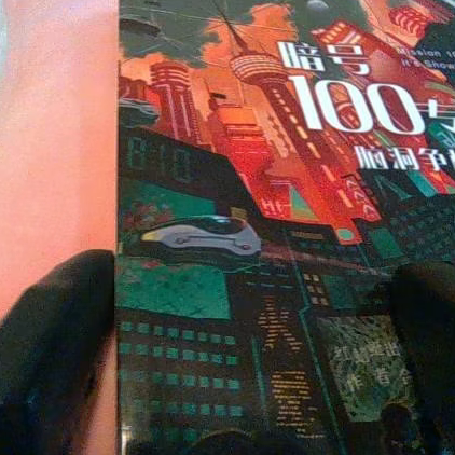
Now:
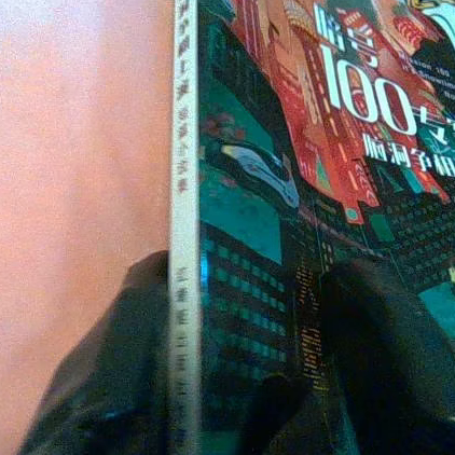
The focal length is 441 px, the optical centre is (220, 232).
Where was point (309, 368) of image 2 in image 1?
on the gripper
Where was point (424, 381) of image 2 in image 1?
on the gripper
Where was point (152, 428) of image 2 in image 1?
on the gripper
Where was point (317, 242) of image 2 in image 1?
on the gripper
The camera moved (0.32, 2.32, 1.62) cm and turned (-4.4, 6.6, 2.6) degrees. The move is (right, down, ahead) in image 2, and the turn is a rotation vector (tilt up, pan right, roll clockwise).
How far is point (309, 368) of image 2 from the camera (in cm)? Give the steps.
Match in image 1: it moves with the camera, so can't triangulate
Depth by eye ≈ 8.8 cm
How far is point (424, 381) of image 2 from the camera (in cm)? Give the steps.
Match in image 1: it moves with the camera, so can't triangulate
Depth by eye ≈ 5.9 cm
